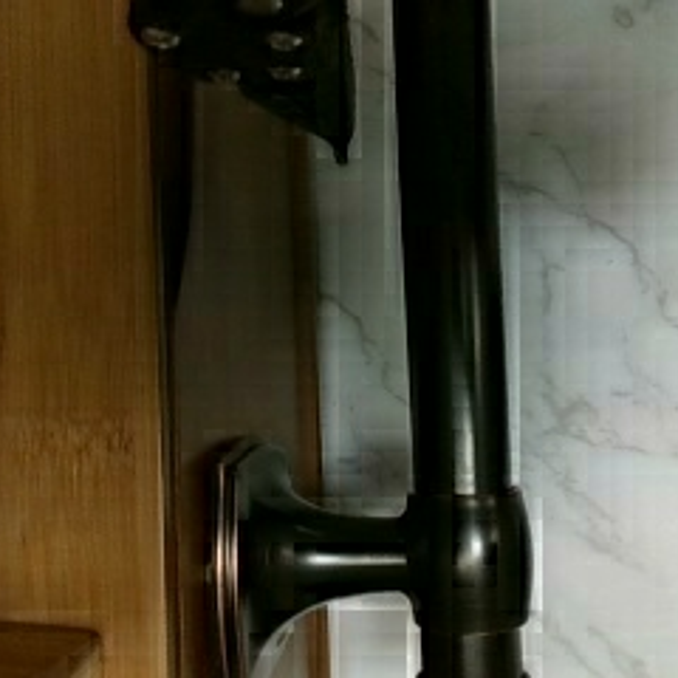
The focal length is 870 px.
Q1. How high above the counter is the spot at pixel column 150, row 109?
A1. 12.8 cm

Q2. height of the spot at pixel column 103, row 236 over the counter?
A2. 13.0 cm

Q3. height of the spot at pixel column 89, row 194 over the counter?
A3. 13.0 cm

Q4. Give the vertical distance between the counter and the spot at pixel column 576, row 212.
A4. 0.0 cm

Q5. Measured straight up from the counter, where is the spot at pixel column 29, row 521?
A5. 13.0 cm

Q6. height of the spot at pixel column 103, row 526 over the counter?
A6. 13.0 cm

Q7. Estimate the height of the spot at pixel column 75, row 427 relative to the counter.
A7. 13.0 cm

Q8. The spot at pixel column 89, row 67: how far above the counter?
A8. 13.0 cm

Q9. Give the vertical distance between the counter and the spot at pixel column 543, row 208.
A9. 0.0 cm

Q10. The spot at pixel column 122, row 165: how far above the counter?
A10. 13.0 cm

